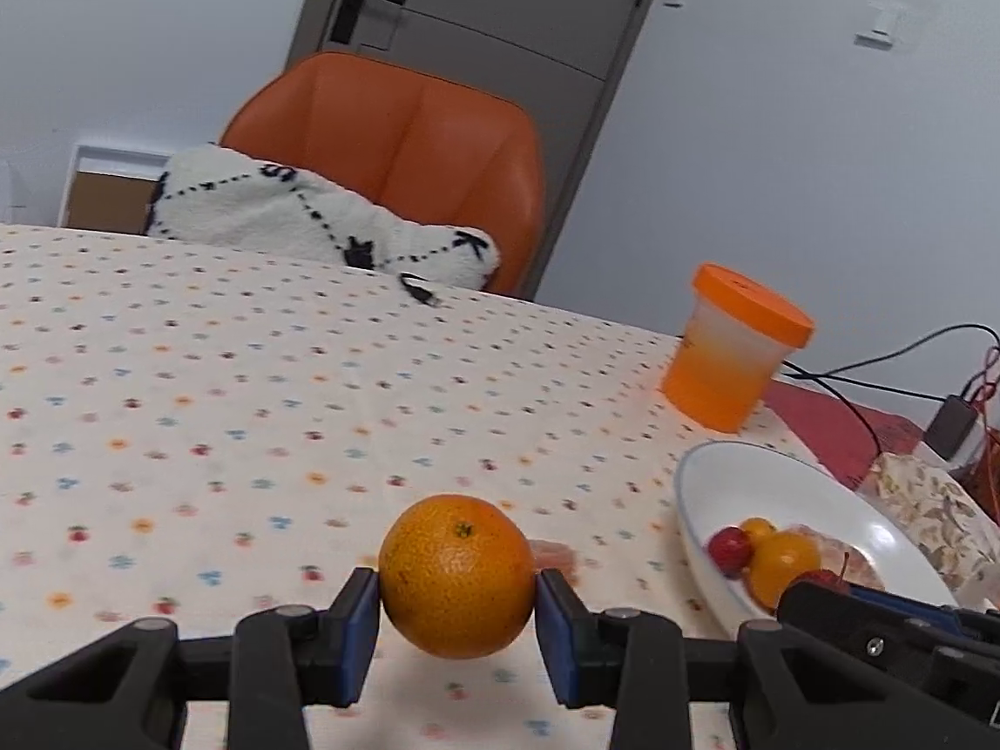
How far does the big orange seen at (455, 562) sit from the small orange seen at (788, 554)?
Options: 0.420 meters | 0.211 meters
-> 0.211 meters
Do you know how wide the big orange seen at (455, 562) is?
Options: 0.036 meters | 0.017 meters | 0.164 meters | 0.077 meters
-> 0.036 meters
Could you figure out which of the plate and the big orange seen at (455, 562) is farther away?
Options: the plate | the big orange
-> the plate
